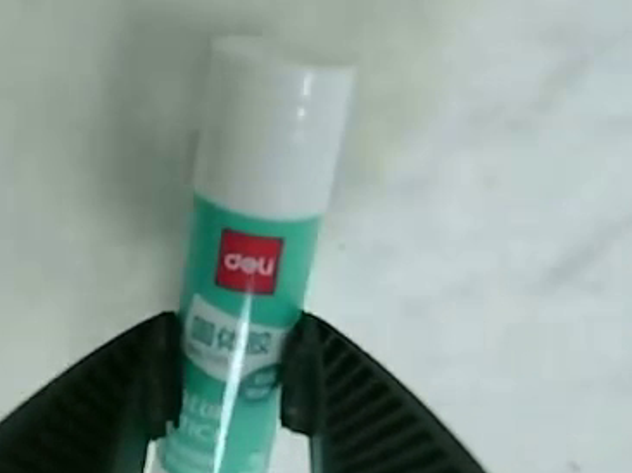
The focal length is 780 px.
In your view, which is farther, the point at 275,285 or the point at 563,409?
the point at 563,409

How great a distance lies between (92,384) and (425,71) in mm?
78

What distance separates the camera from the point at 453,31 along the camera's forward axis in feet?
0.449

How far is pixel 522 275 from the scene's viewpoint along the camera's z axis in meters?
0.157

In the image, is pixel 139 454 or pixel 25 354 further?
pixel 25 354

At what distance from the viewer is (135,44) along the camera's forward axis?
13.7 centimetres

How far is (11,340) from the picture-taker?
16.3cm

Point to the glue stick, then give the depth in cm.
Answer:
(252,214), 11.6 cm

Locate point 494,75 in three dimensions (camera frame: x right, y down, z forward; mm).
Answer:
(32, -29, 140)

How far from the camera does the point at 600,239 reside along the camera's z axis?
15.4 centimetres

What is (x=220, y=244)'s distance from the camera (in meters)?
0.119

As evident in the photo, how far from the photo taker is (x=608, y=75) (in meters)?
0.141

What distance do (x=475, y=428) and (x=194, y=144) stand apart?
0.086 m

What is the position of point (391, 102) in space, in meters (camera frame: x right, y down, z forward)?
(0.014, -0.024, 0.142)

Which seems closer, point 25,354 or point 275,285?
point 275,285

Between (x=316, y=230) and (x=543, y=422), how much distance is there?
7.9 cm

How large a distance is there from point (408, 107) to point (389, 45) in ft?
0.039

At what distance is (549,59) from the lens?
0.458ft
